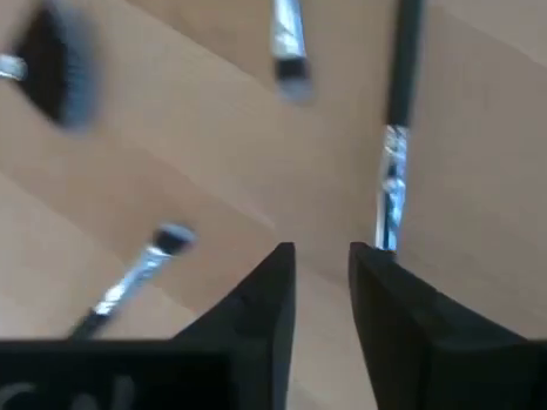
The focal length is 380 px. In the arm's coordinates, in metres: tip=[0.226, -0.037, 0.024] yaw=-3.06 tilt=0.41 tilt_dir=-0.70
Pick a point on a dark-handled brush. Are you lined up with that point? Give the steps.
Dark-handled brush: at (47, 64)
Spot straight below the gripper: (345, 245)
Gap right in the image ~ -0.121 m
Gap up in the image ~ 0.070 m
Image right, in the arm's axes = (cos(yaw), sin(yaw)) = (cos(-3.06), sin(-3.06)) = (-0.997, -0.082)
Image up, in the arm's axes = (-sin(yaw), cos(yaw)) = (0.082, -0.997)
Move = gap right * image right + gap up * image up = -0.121 * (-0.997, -0.082) + 0.070 * (0.082, -0.997) = (0.126, -0.060) m
New position = tip + move = (0.226, -0.037) + (0.126, -0.060) = (0.352, -0.097) m
Distance to move = sqrt(0.126**2 + (-0.060)**2) = 0.140 m
Lined up (within 0.02 m)? 0.140 >= 0.02, so no
